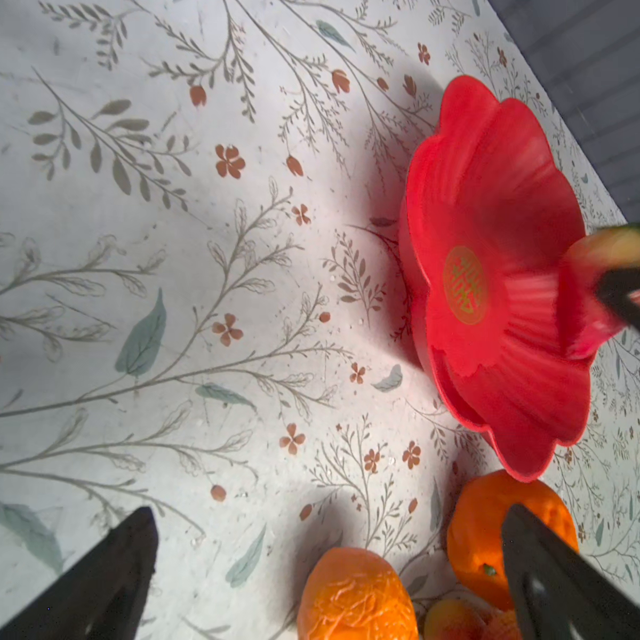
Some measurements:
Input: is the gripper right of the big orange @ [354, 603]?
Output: No
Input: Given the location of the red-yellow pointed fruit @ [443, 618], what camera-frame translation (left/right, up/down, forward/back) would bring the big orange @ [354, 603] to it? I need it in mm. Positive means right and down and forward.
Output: [58, 55, 62]
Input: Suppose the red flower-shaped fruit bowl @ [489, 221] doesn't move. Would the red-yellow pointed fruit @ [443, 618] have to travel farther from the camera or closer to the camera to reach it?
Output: farther
